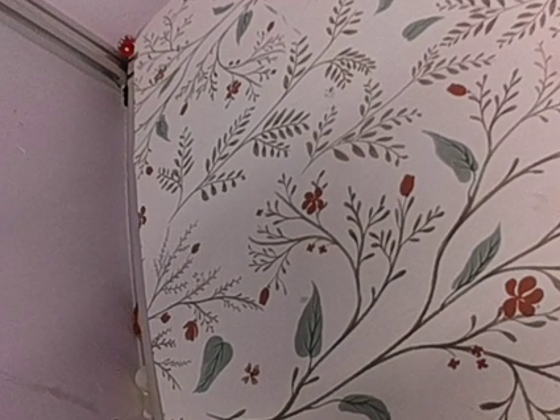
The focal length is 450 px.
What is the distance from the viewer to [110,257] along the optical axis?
0.357 meters

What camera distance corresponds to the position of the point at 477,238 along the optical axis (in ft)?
0.523

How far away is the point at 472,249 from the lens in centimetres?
16.0

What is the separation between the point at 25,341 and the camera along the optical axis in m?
0.257

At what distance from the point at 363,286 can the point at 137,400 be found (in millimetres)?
209

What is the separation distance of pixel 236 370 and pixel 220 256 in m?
0.063

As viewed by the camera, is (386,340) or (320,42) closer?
(386,340)

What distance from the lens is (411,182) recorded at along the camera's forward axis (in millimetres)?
186

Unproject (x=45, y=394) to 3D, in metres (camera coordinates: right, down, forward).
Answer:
(-0.154, 0.117, 0.249)

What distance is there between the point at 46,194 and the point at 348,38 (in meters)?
0.261

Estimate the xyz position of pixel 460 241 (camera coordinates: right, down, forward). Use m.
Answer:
(0.070, 0.012, 0.164)

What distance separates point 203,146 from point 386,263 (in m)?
0.153

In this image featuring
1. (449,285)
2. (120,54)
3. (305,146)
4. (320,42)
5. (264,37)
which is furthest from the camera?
(120,54)

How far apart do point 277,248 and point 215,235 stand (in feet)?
0.152

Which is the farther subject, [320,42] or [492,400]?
[320,42]

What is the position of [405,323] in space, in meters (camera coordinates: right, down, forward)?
(0.048, 0.044, 0.166)

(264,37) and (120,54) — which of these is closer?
(264,37)

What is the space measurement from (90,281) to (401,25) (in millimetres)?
283

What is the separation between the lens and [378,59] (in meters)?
0.221

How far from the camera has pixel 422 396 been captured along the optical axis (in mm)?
151

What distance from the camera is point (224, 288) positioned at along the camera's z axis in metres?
0.231

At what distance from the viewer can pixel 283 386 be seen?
18.9 centimetres

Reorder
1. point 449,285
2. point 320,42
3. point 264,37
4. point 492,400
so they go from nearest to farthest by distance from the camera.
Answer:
1. point 492,400
2. point 449,285
3. point 320,42
4. point 264,37
